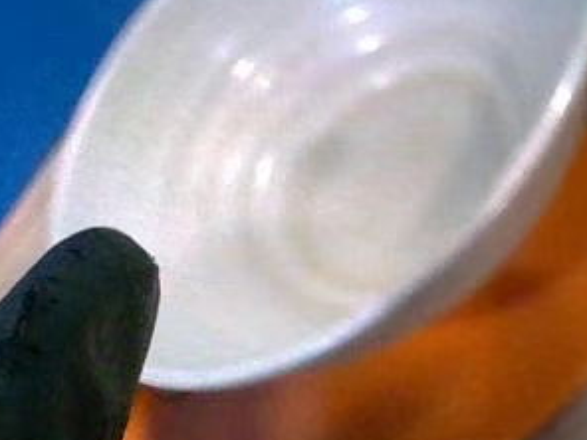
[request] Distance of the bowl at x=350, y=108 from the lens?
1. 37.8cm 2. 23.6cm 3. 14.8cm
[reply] 2
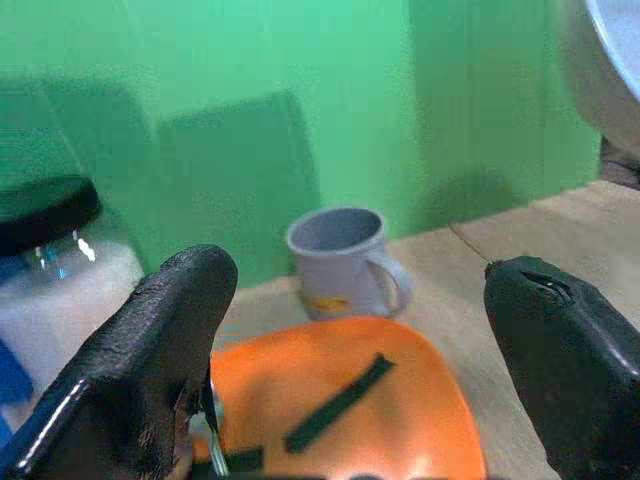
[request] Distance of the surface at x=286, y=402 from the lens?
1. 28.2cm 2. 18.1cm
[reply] 1
